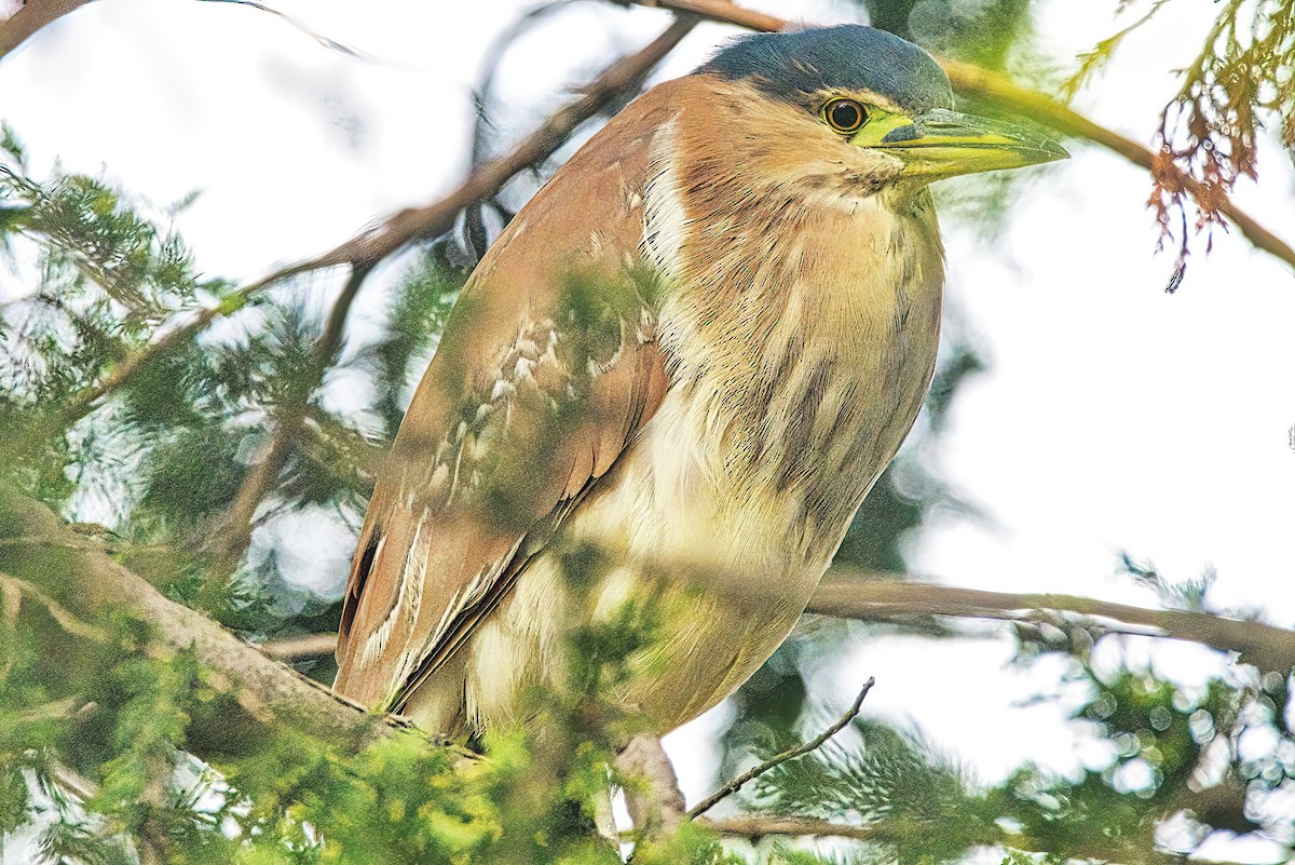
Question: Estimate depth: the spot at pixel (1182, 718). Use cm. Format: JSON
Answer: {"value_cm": 57.0}

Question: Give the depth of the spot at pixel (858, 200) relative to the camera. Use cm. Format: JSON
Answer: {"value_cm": 74.3}

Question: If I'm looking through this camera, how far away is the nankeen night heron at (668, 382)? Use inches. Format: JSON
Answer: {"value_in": 28.5}

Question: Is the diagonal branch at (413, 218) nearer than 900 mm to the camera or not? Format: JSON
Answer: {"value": true}

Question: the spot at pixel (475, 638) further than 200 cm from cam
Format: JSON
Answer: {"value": false}

